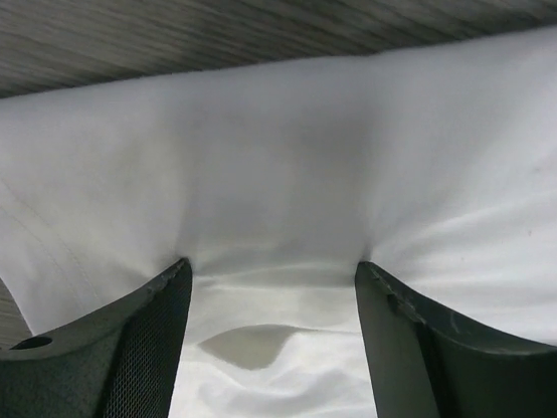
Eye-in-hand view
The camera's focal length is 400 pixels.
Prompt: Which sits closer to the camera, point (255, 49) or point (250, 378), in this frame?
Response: point (255, 49)

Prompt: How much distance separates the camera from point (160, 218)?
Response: about 13.6 centimetres

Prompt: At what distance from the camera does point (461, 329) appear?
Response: about 8.1 centimetres

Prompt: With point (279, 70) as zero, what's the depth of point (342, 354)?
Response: about 6.3 centimetres

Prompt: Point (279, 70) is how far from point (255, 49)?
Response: about 0.8 centimetres

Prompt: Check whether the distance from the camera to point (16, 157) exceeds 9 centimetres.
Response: yes

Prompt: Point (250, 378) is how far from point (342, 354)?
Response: about 4.4 centimetres

